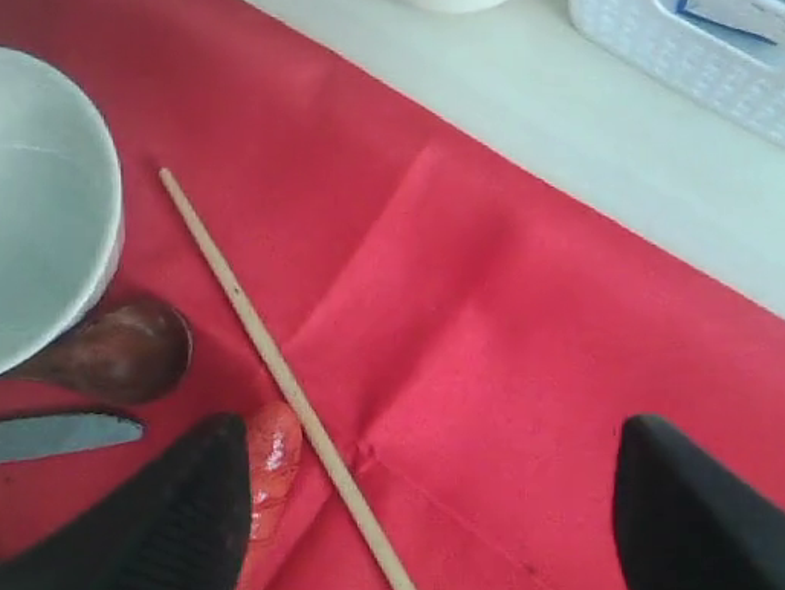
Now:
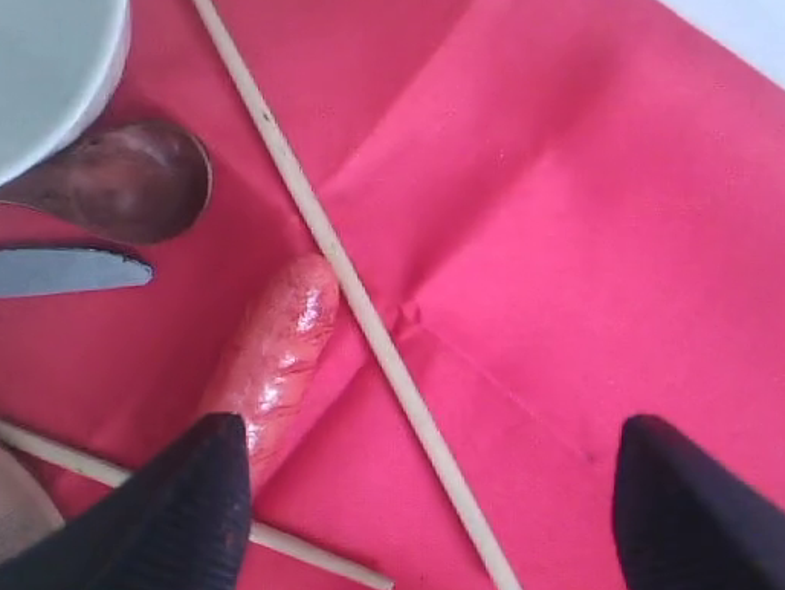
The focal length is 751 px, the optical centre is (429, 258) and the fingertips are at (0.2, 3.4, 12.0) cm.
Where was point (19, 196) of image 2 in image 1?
[31, 372]
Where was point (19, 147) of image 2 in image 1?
[31, 332]
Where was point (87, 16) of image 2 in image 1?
[89, 220]
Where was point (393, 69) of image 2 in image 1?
[337, 246]
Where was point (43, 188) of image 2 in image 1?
[52, 364]
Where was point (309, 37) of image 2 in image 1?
[269, 225]
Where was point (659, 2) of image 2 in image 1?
[539, 179]
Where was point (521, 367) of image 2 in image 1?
[463, 491]
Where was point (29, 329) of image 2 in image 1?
[37, 487]
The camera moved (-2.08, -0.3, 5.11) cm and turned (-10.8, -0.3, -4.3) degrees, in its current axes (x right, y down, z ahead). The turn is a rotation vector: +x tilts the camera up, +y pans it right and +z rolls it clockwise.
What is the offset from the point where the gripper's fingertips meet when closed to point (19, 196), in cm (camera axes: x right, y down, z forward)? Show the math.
In image 1: (31, 372)
Lens distortion: small
Without the rotation = (31, 372) rotated by (10.8, 0.3, 4.3) degrees = (37, 200)
Shift in x = 37 - 19 = 18 px
Pixels from centre = 37 - 429 = -392 px
Depth = (focal length × move right - pixels from centre × move ahead) / shift = (751 × (-2.08) - (-392) × 5.11) / 18 = (-1562.08 - (-2003.12)) / 18 = 441.04 / 18 = 24.5 cm
Right of the camera = (x - centre x) × depth / focal length = (19 - 429) × 24.5 / 751 = -13.4 cm
Down from the camera = (y - centre y) × depth / focal length = (196 - 258) × 24.5 / 751 = -2.0 cm
Offset = (right, down, depth) - fingertips = (-13.4, -2.0, 24.5) - (0.2, 3.4, 12.0) = (-13.6, -5.4, 12.5) cm
If I closed now, would that point be between the fingertips? no
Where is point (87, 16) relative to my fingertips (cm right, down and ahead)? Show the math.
In image 1: (89, 220)
Lens distortion: small
Without the rotation = (89, 220) rotated by (10.8, 0.3, 4.3) degrees = (93, 49)
Shift in y = 49 - 16 = 33 px
Pixels from centre = 49 - 258 = -209 px
Depth = (focal length × move down - pixels from centre × move ahead) / shift = (751 × (-0.3) - (-209) × 5.11) / 33 = (-225.3 - (-1067.99)) / 33 = 842.69 / 33 = 25.5 cm
Right of the camera ≈ -11.5 cm
Down from the camera ≈ -8.2 cm
Offset = (right, down, depth) - fingertips = (-11.5, -8.2, 25.5) - (0.2, 3.4, 12.0) = (-11.7, -11.6, 13.5) cm
If I closed now, would that point be between the fingertips? no
